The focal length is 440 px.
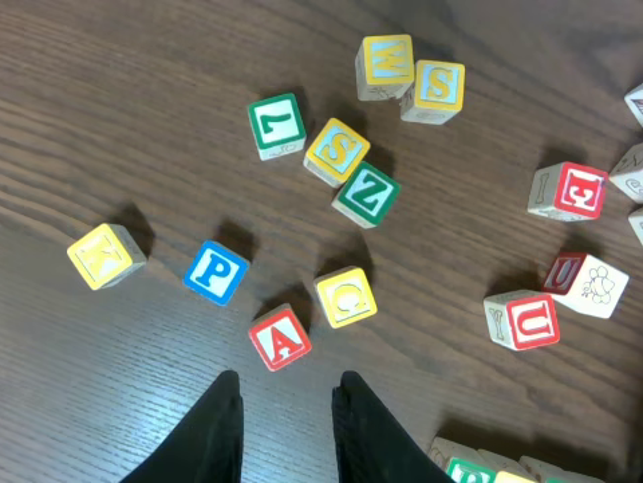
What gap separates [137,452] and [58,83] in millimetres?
255

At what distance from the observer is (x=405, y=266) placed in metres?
0.302

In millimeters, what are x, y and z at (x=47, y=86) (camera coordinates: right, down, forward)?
(-187, -106, 280)

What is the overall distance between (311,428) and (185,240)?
152mm

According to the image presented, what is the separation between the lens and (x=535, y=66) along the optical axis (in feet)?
1.032

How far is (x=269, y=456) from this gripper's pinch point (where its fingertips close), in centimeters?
22.5

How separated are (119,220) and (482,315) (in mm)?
255

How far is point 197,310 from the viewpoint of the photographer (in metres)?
0.287

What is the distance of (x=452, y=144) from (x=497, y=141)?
0.105ft

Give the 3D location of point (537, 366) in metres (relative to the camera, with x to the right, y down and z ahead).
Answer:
(0.147, 0.086, 0.309)

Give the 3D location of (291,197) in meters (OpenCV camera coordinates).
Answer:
(-0.021, -0.029, 0.295)

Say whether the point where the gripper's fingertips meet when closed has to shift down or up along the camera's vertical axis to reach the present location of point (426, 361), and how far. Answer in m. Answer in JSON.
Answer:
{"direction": "down", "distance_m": 0.047}

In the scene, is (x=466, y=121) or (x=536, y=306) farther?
(x=466, y=121)

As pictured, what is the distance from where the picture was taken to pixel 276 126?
0.866 ft

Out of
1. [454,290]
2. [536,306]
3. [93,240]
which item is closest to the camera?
[93,240]

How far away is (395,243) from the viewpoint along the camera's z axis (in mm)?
301

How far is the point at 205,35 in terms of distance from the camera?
0.957ft

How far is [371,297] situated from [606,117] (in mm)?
212

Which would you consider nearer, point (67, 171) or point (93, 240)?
point (93, 240)

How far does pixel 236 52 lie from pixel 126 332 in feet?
0.667

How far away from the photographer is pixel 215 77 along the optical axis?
29.2cm

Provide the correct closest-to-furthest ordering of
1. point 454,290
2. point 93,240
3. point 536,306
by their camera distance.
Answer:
point 93,240
point 536,306
point 454,290

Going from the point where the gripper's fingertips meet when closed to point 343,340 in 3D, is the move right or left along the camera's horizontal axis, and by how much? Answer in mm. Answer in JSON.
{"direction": "right", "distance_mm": 23}

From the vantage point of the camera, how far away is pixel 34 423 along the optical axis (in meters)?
0.273

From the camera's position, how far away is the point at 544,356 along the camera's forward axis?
0.310 m

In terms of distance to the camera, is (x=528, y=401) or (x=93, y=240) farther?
(x=528, y=401)

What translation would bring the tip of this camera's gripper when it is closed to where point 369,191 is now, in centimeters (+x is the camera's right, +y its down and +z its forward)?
(3.7, -6.4, 17.4)
